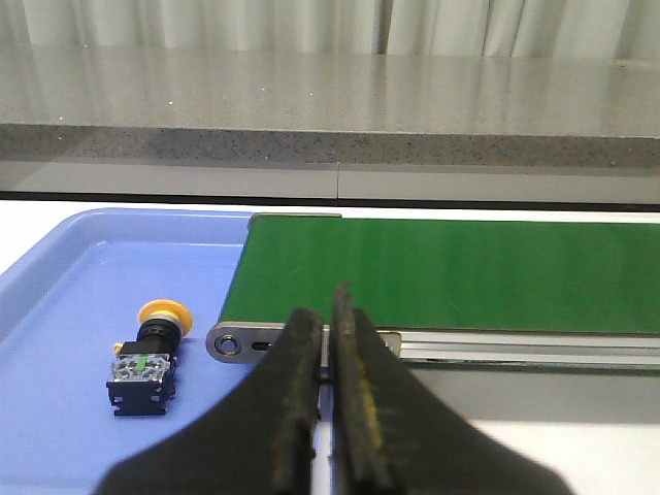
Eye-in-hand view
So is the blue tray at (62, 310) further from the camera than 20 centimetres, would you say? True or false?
True

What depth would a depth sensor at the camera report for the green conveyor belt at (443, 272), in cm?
35.9 centimetres

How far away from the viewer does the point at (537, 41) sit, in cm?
111.8 centimetres

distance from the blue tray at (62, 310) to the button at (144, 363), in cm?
13.6 centimetres

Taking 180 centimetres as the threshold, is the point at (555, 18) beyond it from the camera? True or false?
False

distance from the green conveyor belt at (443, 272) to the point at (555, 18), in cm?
97.2 centimetres

